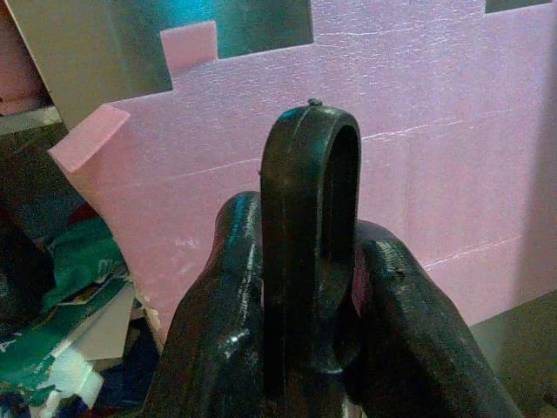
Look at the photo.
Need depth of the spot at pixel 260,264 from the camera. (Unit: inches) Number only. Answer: 2.6
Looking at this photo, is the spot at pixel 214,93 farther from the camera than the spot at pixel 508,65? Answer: no
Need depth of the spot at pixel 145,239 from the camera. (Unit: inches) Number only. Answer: 11.1
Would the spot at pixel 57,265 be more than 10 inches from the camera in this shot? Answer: yes
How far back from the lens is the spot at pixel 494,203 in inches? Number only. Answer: 14.2
